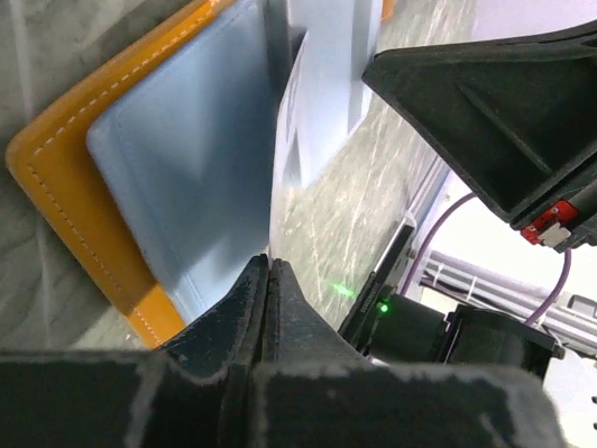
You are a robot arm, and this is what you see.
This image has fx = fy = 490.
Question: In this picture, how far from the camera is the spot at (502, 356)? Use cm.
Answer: About 37.8 centimeters.

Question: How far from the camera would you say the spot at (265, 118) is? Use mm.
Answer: About 150 millimeters.

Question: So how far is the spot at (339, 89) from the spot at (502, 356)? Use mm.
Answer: About 286 millimeters.

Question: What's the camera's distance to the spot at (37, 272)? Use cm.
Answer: About 10.6 centimeters.

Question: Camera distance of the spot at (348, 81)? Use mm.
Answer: About 186 millimeters.

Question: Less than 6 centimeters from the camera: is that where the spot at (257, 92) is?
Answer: Nope.

